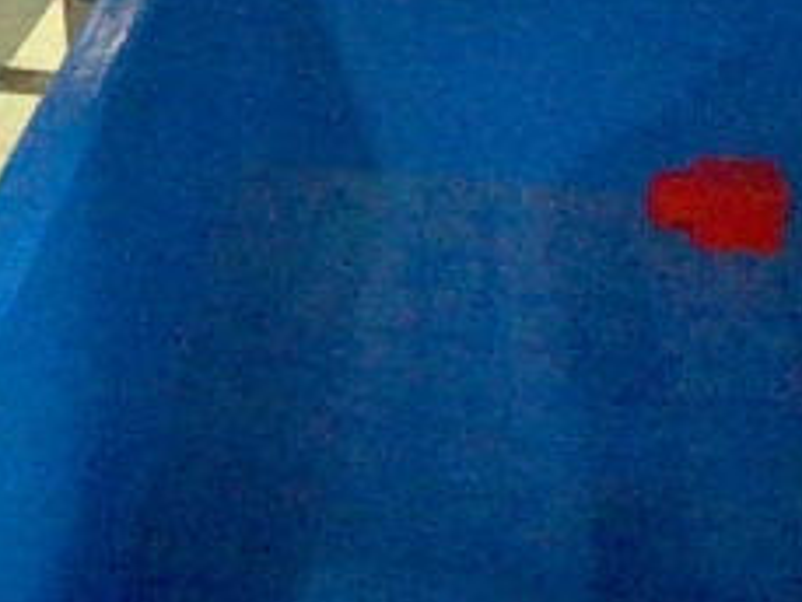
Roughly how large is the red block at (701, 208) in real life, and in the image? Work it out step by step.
Actual size ≈ 6.2 cm
Edges: (646, 208), (789, 208)
Size in the image = 789 − 646 = 143 px
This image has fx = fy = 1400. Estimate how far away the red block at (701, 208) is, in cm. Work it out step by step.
Distance from the camera = focal length × actual size ÷ size in the image = 1400 × 6.2 ÷ 143 = 60.7 cm
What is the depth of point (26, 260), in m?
0.315
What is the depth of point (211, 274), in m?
0.597
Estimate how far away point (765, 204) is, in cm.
62.8
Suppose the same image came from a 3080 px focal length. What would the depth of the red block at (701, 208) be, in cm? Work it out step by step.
Distance from the camera = focal length × actual size ÷ size in the image = 3080 × 6.2 ÷ 143 = 133.5 cm
